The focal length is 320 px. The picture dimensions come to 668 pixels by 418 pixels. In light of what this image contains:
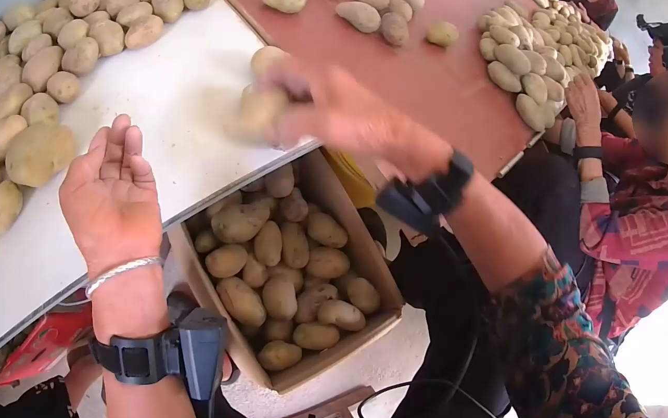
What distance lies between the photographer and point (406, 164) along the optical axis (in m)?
0.253

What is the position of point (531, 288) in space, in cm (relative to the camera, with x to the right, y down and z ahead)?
(17.6, 6.6, 23.7)

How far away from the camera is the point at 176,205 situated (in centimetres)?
33.3

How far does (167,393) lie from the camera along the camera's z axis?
0.182 metres

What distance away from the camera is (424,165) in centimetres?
24.7

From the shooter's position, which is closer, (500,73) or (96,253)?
(96,253)

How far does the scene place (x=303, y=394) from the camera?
26.08 inches

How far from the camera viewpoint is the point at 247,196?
60.0 cm

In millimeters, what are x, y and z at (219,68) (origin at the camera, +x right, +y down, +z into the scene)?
(-156, -200, 397)

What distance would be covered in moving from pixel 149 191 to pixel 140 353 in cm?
14.0

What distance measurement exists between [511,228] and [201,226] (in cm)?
50.4

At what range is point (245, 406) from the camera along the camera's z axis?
60.7 centimetres

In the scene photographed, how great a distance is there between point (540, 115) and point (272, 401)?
2.837 feet

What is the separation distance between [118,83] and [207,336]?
38.4cm

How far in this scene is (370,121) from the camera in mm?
236

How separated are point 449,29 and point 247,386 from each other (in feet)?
2.879

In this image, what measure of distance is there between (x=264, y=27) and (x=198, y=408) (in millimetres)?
526

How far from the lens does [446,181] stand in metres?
0.246

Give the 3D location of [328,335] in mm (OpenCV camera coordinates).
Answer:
(-7, 224, 538)
